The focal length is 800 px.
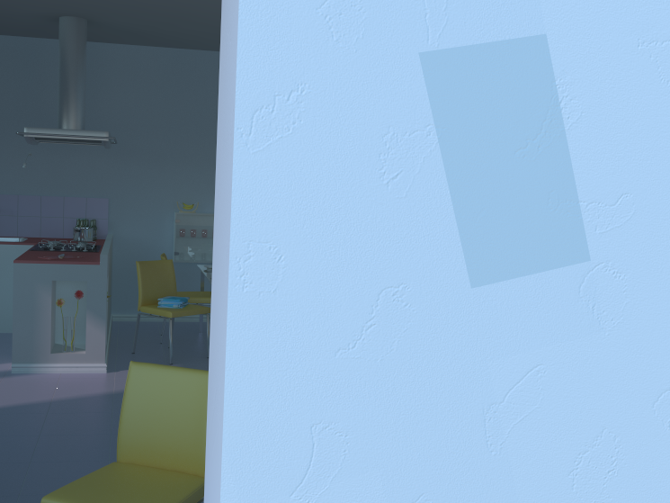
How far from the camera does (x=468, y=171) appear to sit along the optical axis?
1.08m

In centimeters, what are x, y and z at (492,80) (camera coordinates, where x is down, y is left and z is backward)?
(-23, -21, -108)

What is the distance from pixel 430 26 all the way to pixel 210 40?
19.6 feet

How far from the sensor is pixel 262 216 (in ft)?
3.33

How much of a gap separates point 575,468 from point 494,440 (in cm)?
13

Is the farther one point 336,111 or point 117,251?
point 117,251

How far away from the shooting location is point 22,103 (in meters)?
6.85

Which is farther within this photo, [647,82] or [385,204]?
[647,82]

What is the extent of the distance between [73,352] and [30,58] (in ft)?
9.72

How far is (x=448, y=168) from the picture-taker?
3.52ft

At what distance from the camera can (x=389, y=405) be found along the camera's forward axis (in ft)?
3.55

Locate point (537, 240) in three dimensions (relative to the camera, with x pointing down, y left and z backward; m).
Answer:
(-0.01, -0.28, -1.11)

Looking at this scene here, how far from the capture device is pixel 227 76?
1074 mm

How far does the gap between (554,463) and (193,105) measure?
21.3ft

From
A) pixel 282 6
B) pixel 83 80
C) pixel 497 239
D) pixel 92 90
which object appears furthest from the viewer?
pixel 92 90

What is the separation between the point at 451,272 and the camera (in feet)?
3.57

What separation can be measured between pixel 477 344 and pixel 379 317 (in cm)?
15

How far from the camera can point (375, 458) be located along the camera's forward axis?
1.09 m

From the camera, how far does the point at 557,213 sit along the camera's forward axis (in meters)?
1.12

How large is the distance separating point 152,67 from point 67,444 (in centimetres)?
417

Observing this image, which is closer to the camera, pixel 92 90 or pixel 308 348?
pixel 308 348

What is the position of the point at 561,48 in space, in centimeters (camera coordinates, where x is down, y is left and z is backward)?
(-27, -31, -110)

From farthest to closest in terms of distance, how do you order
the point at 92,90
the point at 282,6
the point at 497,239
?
the point at 92,90 > the point at 497,239 > the point at 282,6
